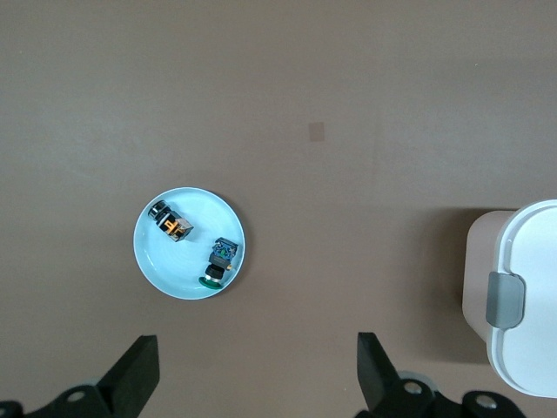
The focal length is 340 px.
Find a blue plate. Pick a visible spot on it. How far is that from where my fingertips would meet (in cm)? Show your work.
Where the fingertips would meet: pixel (260, 340), depth ~ 16.4 cm
Blue plate: pixel (171, 265), depth ~ 57.2 cm
Ahead = object depth - fingertip depth = 57.2 - 16.4 = 40.8 cm
Right of the fingertips ~ -17.7 cm
Down from the fingertips ~ 2.7 cm
Distance = sqrt(ahead**2 + right**2 + down**2) = sqrt(40.8**2 + (-17.7)**2 + 2.7**2) = 44.6 cm
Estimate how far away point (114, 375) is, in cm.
11.6
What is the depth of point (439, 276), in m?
0.545
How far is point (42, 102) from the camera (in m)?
0.565
